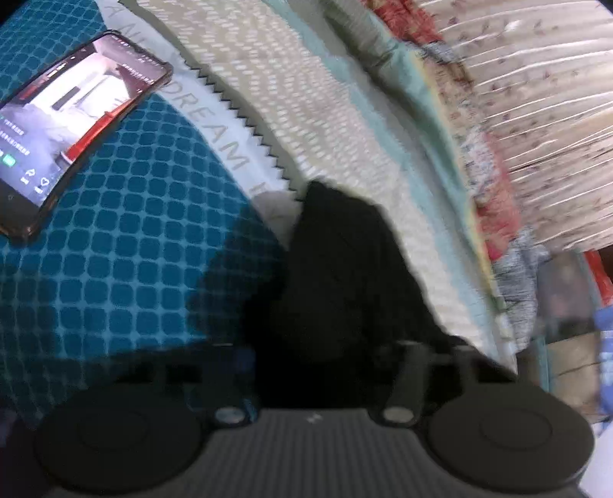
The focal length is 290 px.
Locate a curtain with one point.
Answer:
(544, 115)

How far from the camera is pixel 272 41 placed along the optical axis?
27.0 cm

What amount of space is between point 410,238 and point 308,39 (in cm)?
35.4

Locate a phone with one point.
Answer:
[73,126]

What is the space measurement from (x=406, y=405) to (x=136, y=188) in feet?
0.46

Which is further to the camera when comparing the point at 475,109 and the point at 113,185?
the point at 475,109

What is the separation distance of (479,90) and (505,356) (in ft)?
3.54

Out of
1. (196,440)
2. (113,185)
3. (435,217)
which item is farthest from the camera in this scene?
(435,217)

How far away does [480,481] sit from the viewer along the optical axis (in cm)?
3.5

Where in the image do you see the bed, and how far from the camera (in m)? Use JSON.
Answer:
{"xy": [127, 268], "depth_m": 0.102}

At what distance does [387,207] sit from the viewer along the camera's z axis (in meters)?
0.33

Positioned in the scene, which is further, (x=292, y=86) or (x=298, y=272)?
(x=292, y=86)

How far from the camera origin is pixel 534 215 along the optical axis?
1.20 m

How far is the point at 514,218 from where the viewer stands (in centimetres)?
69.0

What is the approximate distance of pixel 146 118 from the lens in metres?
0.13

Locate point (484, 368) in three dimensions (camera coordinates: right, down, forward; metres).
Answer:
(0.055, 0.034, 0.076)

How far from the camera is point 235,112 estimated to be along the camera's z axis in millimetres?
181

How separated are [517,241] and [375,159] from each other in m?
0.69

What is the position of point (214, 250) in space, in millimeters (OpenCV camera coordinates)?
(-51, -7, 139)

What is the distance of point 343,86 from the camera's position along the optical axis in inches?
14.84
